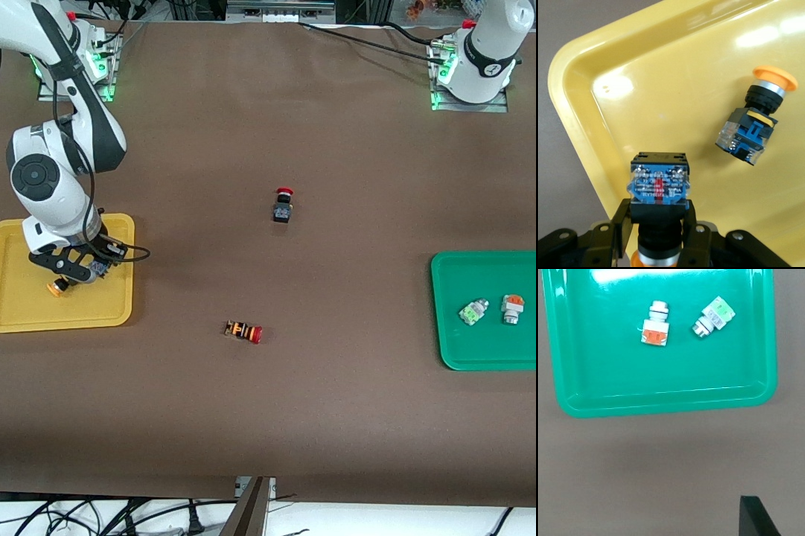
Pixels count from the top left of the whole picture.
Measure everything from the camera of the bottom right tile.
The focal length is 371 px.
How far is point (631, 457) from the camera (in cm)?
59.9
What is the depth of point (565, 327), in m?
0.563
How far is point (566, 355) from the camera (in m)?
0.563
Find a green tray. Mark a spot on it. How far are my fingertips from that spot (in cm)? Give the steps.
Where the fingertips would meet: pixel (632, 504), depth: about 16.4 cm
Green tray: pixel (567, 351), depth: about 56.6 cm
Ahead = object depth - fingertip depth = 56.6 - 16.4 = 40.2 cm
Right of the fingertips: about -12.5 cm
Down from the fingertips: about -8.2 cm
Distance = sqrt(ahead^2 + right^2 + down^2) = sqrt(40.2^2 + (-12.5)^2 + (-8.2)^2) = 42.9 cm
